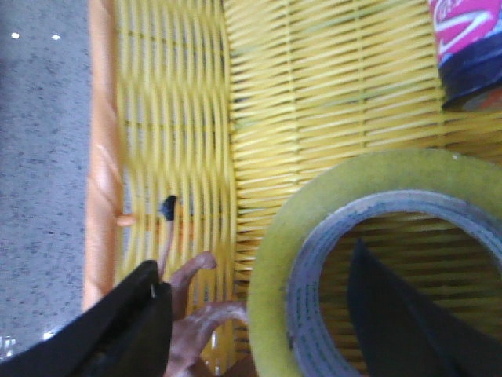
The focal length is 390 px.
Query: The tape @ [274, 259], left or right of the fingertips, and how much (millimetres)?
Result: right 7 millimeters
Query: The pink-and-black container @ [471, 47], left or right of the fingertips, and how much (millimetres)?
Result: right 77 millimeters
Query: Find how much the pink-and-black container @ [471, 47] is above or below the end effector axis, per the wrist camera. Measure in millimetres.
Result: up 66 millimeters
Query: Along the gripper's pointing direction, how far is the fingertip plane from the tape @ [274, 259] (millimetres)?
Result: 26 millimeters
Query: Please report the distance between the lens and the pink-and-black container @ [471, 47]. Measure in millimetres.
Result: 141 millimeters
